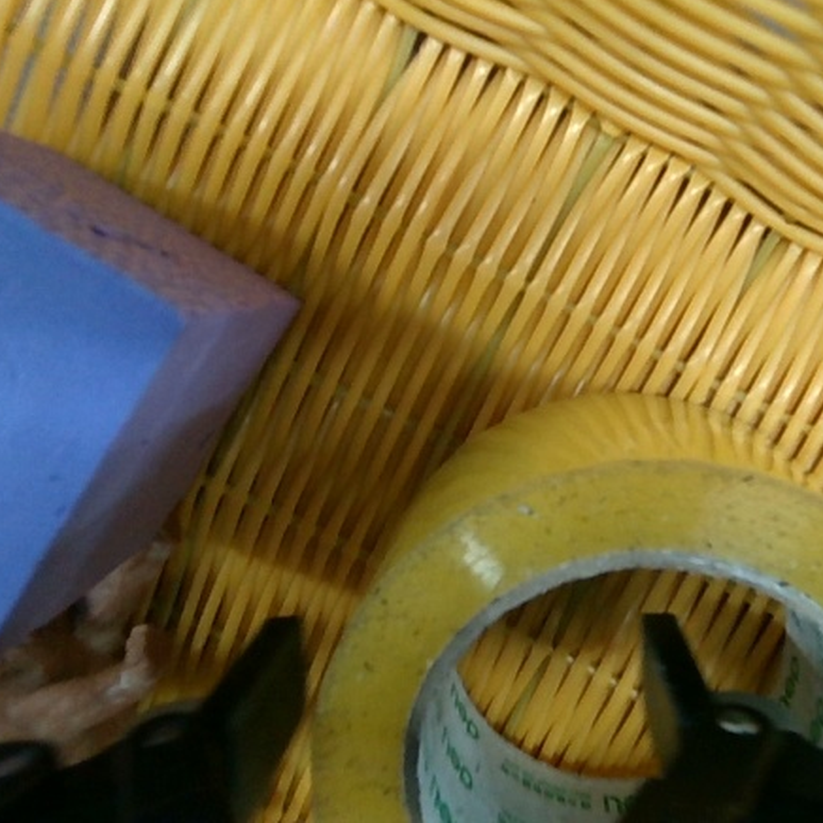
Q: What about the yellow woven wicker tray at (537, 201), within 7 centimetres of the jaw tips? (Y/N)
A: N
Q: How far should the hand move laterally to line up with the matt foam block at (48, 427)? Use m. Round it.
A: left: 0.05
